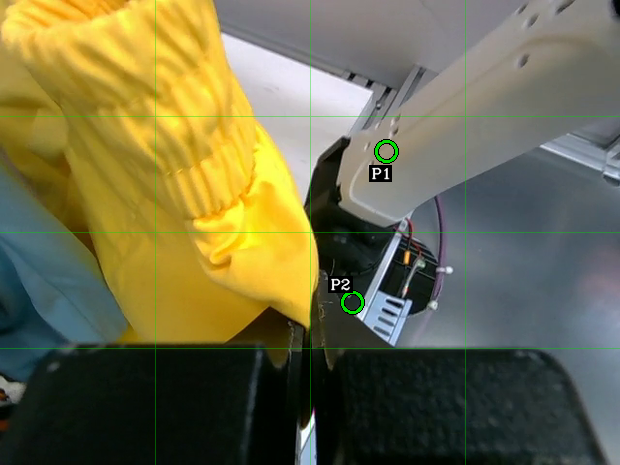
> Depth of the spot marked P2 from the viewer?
392mm
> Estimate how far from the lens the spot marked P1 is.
236mm
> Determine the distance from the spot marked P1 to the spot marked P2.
199mm
